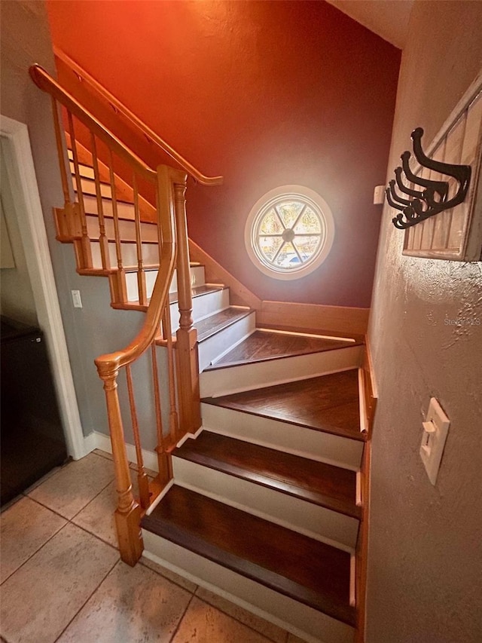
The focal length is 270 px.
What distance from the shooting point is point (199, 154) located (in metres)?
2.45

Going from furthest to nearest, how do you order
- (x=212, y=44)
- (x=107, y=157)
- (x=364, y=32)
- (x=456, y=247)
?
(x=107, y=157) → (x=212, y=44) → (x=364, y=32) → (x=456, y=247)

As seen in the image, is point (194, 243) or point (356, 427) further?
point (194, 243)

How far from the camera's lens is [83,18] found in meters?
2.38

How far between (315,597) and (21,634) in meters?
1.19

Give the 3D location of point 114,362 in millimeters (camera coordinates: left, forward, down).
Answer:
(480, 1014, 157)

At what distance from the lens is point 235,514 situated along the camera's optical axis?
1.34 metres

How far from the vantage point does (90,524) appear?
59.0 inches

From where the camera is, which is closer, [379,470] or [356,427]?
[379,470]

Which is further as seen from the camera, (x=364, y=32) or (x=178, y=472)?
(x=364, y=32)

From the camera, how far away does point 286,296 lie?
251 cm

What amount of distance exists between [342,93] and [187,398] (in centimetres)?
238

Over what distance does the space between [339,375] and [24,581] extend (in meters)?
2.08

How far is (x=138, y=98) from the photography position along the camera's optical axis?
245 cm

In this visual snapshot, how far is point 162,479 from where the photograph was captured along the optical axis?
1.48m

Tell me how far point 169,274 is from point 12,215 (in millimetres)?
1160

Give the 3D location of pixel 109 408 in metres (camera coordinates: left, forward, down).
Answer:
(0.54, 1.10, 0.36)

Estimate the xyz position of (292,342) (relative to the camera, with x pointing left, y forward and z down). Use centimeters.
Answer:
(-42, 216, 17)

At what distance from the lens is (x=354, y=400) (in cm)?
168

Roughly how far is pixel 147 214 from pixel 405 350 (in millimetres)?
2699

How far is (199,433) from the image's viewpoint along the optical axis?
1.63 metres

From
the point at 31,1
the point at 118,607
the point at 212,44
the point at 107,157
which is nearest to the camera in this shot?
the point at 118,607

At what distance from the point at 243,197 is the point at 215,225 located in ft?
1.21
